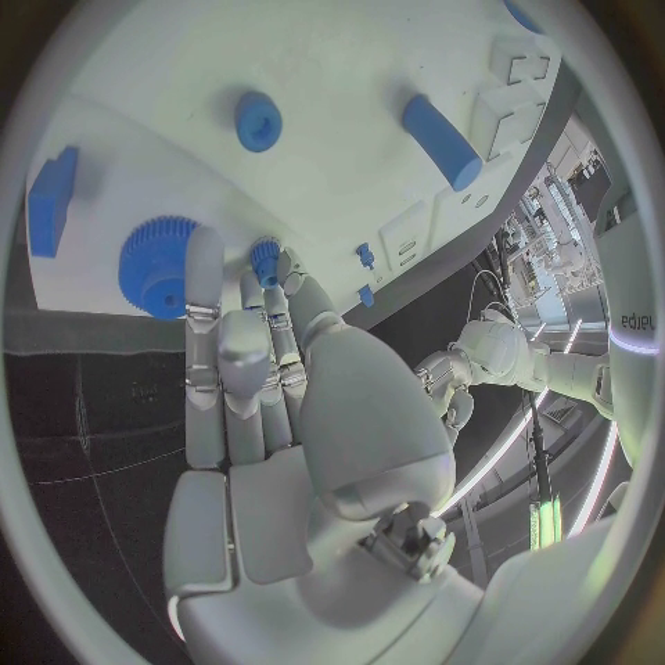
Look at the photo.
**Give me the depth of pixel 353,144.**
I'd estimate 0.078 meters.

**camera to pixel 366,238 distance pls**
Its depth is about 0.166 meters.

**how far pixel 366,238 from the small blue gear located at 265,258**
Best guess: 0.100 meters.

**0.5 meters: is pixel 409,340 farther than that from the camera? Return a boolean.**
True

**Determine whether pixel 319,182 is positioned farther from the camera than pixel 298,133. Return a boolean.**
True

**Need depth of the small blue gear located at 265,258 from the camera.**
It's roughly 0.109 meters from the lens.

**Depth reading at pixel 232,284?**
Approximately 0.133 meters.

